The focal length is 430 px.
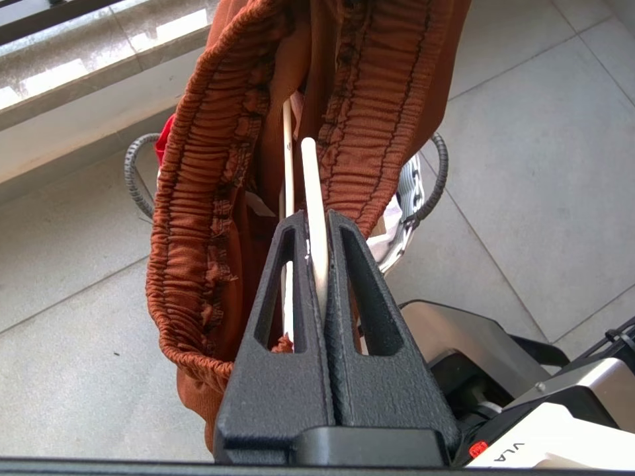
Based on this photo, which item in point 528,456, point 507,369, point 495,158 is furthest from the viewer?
point 495,158

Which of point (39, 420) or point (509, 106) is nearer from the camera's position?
point (39, 420)

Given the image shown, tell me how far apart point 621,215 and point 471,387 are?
0.702 m

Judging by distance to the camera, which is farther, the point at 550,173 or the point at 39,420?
the point at 550,173

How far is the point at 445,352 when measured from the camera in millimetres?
666

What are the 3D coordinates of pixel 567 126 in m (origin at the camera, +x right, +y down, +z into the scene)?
(0.619, -0.278, 1.130)

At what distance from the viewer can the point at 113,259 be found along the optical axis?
33.48 inches

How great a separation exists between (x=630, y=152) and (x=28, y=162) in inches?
54.51

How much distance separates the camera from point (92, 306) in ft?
2.680

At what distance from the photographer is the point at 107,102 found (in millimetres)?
749

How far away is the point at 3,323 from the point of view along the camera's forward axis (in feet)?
2.562

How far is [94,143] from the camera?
0.835m

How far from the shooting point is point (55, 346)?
2.569 feet

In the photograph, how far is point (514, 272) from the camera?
0.993 metres

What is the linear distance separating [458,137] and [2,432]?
114.6cm

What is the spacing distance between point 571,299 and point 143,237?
0.948 m

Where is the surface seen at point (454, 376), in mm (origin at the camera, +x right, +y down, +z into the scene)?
(205, 210, 666)

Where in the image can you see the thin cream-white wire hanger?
(309, 185)
